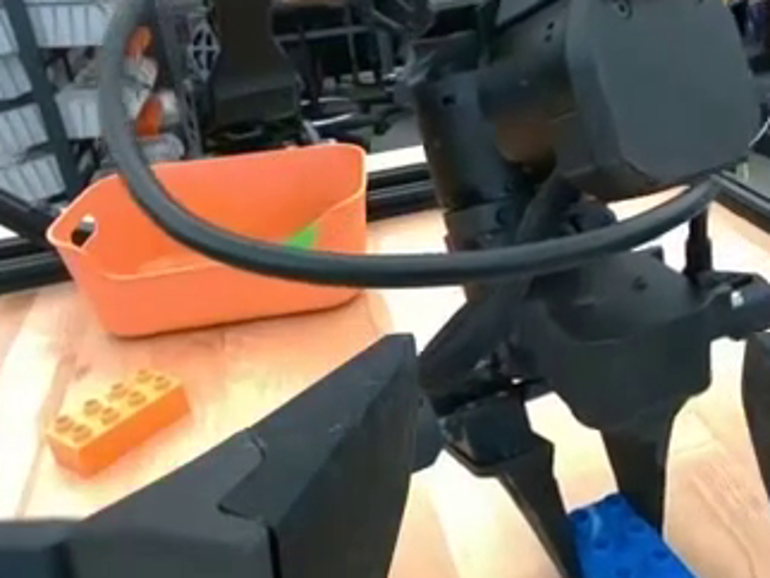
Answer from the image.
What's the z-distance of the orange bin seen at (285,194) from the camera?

Maybe 58 cm.

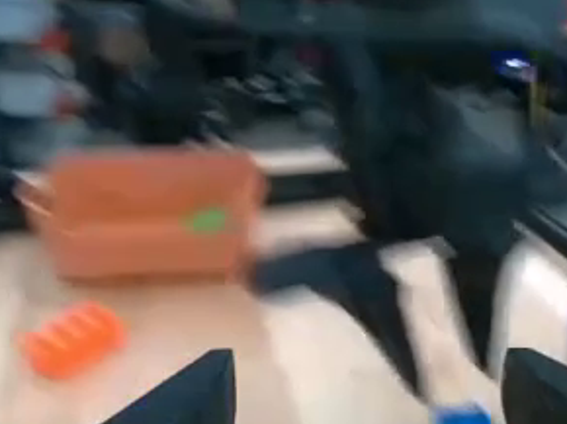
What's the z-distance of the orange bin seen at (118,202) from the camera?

Maybe 61 cm.

